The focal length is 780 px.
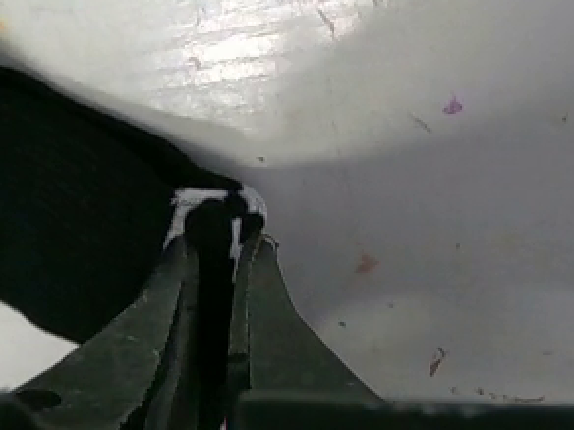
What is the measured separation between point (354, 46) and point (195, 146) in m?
0.043

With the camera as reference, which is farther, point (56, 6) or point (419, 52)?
point (56, 6)

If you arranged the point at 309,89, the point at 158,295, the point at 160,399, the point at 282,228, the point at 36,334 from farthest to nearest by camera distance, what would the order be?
1. the point at 36,334
2. the point at 282,228
3. the point at 309,89
4. the point at 158,295
5. the point at 160,399

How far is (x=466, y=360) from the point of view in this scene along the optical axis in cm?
16.4

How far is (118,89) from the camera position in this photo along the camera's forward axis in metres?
0.158

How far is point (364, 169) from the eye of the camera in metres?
0.146

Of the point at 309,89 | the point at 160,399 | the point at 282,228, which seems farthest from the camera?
the point at 282,228

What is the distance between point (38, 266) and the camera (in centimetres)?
18.7

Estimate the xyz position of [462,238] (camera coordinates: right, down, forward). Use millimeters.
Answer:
(33, 4, 147)

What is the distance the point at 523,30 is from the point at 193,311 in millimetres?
67

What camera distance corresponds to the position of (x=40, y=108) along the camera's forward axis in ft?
0.534

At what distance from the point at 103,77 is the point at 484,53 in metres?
0.077

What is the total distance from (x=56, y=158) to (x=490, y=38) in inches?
3.74

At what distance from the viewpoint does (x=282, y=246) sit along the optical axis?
0.541 ft

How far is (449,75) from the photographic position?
0.129 meters

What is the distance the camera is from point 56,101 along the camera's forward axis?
164mm

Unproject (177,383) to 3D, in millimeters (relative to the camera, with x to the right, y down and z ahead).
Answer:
(-11, 17, 81)

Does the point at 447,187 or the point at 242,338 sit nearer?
the point at 242,338

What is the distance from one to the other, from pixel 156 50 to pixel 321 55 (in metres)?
0.034

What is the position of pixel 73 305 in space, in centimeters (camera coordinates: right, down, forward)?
(-5.3, 2.2, 19.1)

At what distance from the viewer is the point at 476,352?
0.162 meters

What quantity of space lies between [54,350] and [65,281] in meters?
0.043

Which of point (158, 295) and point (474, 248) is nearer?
point (158, 295)
